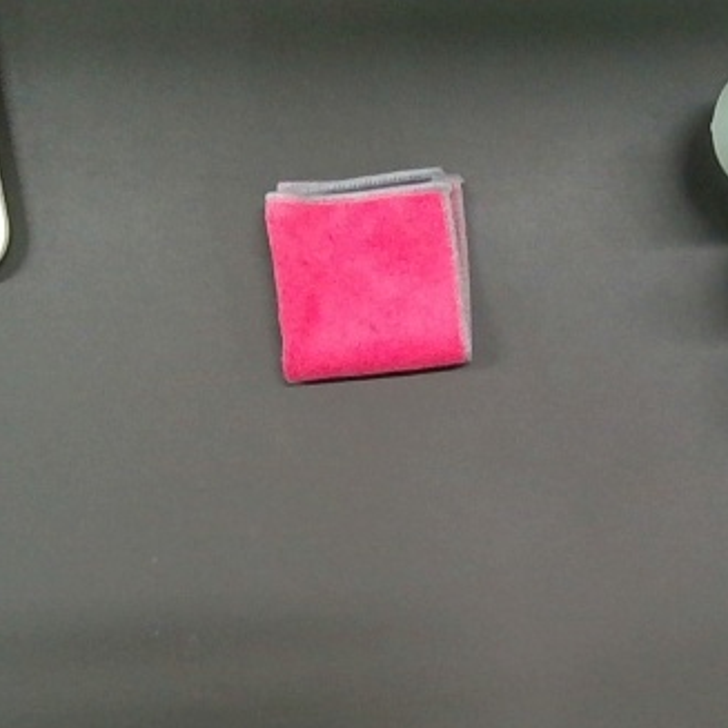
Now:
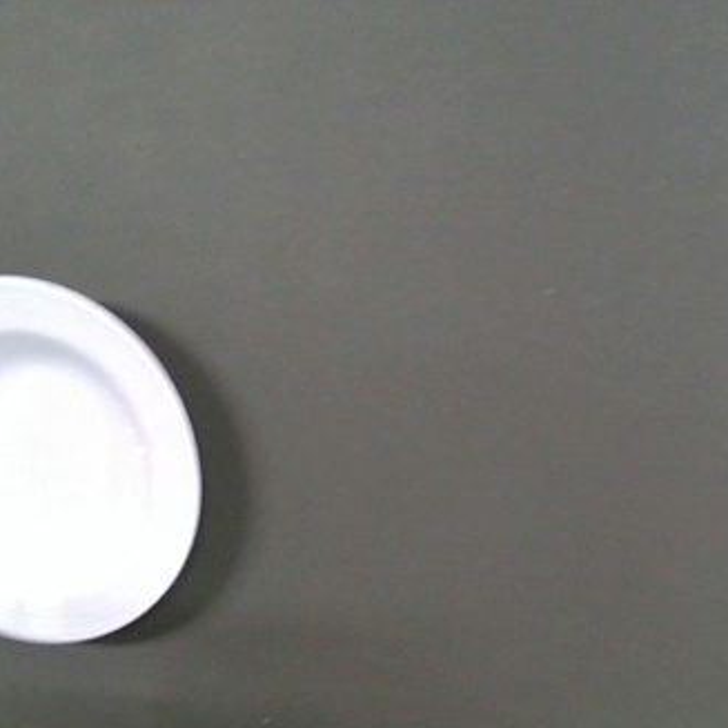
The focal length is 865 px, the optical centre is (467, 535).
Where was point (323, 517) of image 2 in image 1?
out of view
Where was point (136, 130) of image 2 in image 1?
out of view
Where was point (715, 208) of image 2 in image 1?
[267, 564]
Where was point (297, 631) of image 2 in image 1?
out of view
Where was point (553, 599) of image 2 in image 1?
out of view
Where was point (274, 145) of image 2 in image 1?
out of view
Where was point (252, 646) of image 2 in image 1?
out of view
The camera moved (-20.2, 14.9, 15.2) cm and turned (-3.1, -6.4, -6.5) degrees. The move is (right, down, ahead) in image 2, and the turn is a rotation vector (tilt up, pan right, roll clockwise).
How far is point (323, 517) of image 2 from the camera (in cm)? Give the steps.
In image 1: out of view, so can't triangulate
Estimated depth ≈ 52.7 cm
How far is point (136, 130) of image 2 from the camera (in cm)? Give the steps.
In image 1: out of view, so can't triangulate
Estimated depth ≈ 48.5 cm
